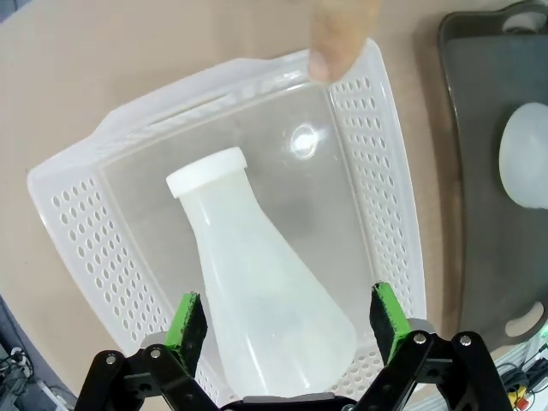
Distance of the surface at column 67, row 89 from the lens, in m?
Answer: In camera coordinates, the surface at column 67, row 89 has a depth of 0.194 metres.
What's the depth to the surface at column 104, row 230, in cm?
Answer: In camera coordinates, the surface at column 104, row 230 has a depth of 20.5 centimetres.
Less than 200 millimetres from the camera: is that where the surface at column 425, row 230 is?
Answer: no
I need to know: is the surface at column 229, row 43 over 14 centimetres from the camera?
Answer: yes
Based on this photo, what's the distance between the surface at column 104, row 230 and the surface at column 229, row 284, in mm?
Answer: As the crow flies, the surface at column 104, row 230 to the surface at column 229, row 284 is 106 millimetres.
